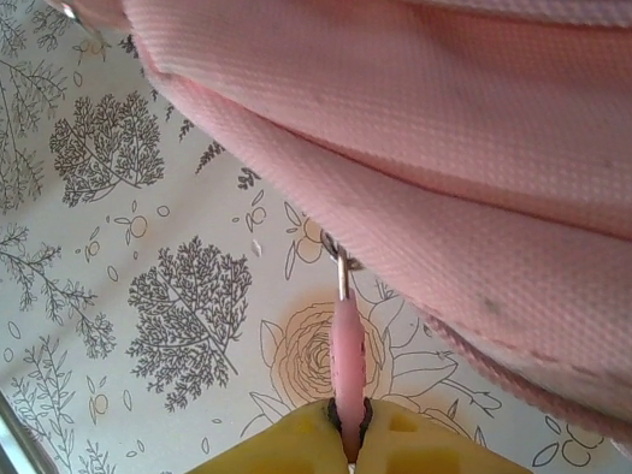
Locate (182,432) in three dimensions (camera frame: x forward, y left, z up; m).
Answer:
(0.170, 0.048, -0.071)

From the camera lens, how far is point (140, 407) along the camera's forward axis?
18.0cm

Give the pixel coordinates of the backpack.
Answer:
(496, 130)

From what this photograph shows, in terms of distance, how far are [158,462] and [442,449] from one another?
5.42 inches

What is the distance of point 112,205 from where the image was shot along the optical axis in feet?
0.674

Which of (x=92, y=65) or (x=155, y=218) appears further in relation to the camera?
(x=92, y=65)

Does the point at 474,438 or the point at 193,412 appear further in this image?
the point at 193,412

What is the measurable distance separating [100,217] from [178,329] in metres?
0.066

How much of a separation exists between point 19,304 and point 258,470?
197mm

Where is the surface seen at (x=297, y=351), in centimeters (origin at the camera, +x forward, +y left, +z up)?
(15.5, 0.6, -3.8)

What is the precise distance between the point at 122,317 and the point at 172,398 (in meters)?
0.041

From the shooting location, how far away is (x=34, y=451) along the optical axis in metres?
0.201

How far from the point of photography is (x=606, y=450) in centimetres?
11.2

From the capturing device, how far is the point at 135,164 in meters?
0.204

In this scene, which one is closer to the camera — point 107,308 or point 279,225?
point 279,225

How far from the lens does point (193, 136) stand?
192 mm

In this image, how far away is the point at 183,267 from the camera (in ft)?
0.599

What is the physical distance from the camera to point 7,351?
219mm
